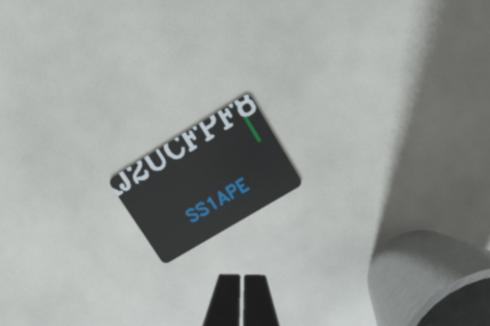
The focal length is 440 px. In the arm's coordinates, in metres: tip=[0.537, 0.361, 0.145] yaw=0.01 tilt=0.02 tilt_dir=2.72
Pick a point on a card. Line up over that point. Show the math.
Card: at (206, 179)
Spot straight below the gripper: (248, 205)
Gap right in the image ≈ -0.023 m
Gap up in the image ≈ 0.013 m
Image right, in the arm's axes = (cos(yaw), sin(yaw)) = (cos(0.01), sin(0.01)) = (1.000, 0.010)
Image up, in the arm's axes = (-sin(yaw), cos(yaw)) = (-0.010, 1.000)
Move = gap right × image right + gap up × image up = -0.023 × (1.000, 0.010) + 0.013 × (-0.010, 1.000) = (-0.023, 0.013) m
Goal = tip + move = (0.537, 0.361) + (-0.023, 0.013) = (0.514, 0.374) m
Length of the move = √((-0.023)² + 0.013²) = 0.026 m
Lined up before moving (within 0.02 m)? 0.026 ≥ 0.02, so no
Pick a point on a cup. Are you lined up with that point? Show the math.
Cup: at (453, 323)
Spot straight below the gripper: (248, 205)
Gap right in the image ≈ 0.107 m
Gap up in the image ≈ -0.057 m
Image right, in the arm's axes = (cos(yaw), sin(yaw)) = (cos(0.01), sin(0.01)) = (1.000, 0.010)
Image up, in the arm's axes = (-sin(yaw), cos(yaw)) = (-0.010, 1.000)
Move = gap right × image right + gap up × image up = 0.107 × (1.000, 0.010) + (-0.057) × (-0.010, 1.000) = (0.108, -0.056) m
Goal = tip + move = (0.537, 0.361) + (0.108, -0.056) = (0.645, 0.305) m
Length of the move = √(0.108² + (-0.056)²) = 0.122 m
Lined up (within 0.02 m)? 0.122 ≥ 0.02, so no
